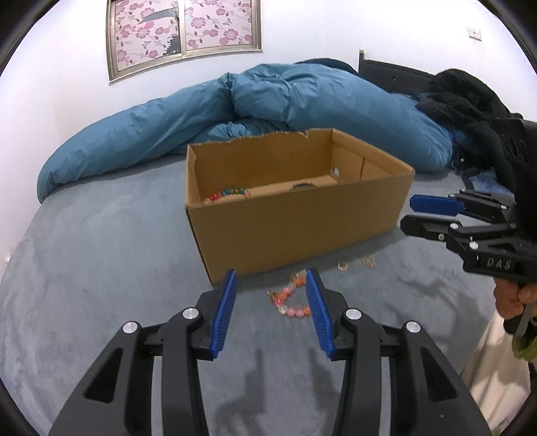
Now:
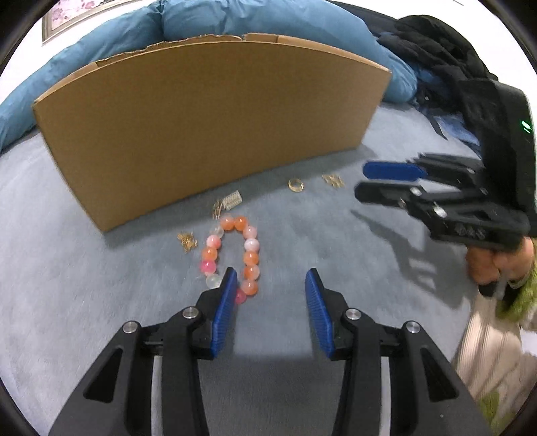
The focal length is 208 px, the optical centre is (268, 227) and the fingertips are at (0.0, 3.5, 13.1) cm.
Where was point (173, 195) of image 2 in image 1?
[262, 266]
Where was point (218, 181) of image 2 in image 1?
[293, 260]
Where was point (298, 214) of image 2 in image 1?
[343, 285]
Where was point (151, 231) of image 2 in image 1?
[248, 288]
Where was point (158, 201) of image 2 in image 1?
[254, 270]
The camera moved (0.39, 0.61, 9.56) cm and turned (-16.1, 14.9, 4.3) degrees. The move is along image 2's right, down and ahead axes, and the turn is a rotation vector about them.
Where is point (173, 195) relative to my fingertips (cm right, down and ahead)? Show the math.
Match in image 1: (262, 266)
Lens distortion: too large to triangulate
Estimated depth: about 14.3 cm
Right of the camera: about -7.2 cm
Down from the camera: about -2.4 cm
Offset = (right, down, depth) - fingertips = (-7.2, -2.4, 14.3) - (0.0, 3.5, 13.1) = (-7.2, -5.9, 1.2) cm
Between the fingers? no
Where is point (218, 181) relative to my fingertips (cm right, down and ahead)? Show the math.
Match in image 1: (293, 260)
Lens distortion: too large to triangulate
Estimated depth: about 15.9 cm
Right of the camera: about -4.0 cm
Down from the camera: about -3.6 cm
Offset = (right, down, depth) - fingertips = (-4.0, -3.6, 15.9) - (0.0, 3.5, 13.1) = (-4.0, -7.1, 2.8) cm
Between the fingers? no
